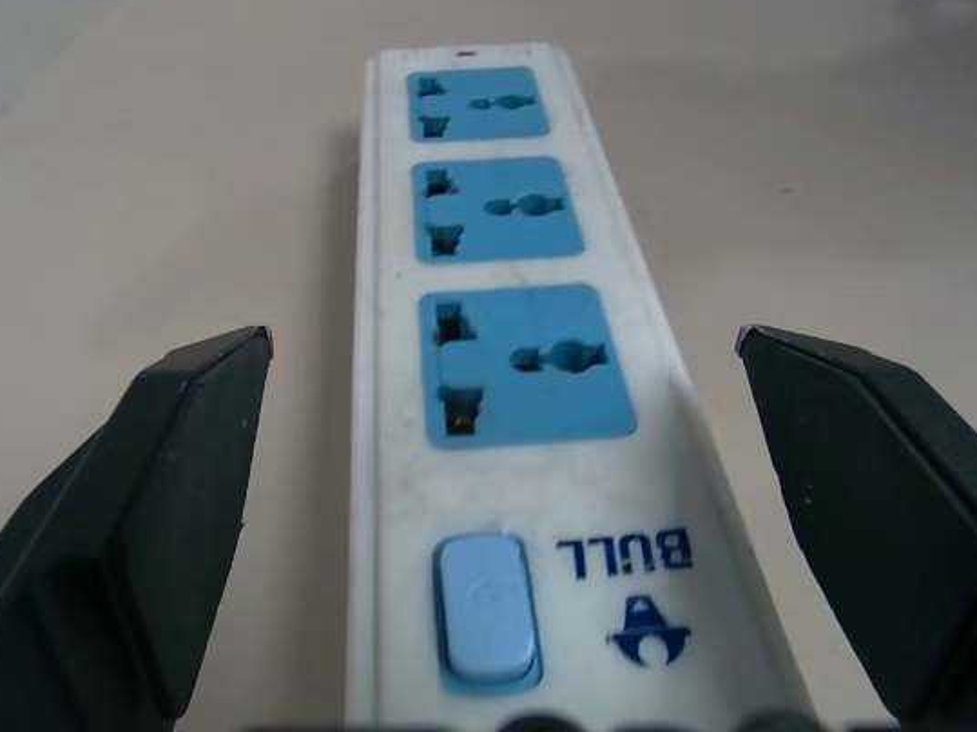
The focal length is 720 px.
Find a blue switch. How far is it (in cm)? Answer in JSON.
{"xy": [492, 654], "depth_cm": 8.1}
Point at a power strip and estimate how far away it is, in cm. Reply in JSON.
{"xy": [551, 551], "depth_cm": 9.0}
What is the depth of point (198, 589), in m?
0.075
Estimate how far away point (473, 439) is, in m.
0.103
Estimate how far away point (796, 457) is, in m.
0.087
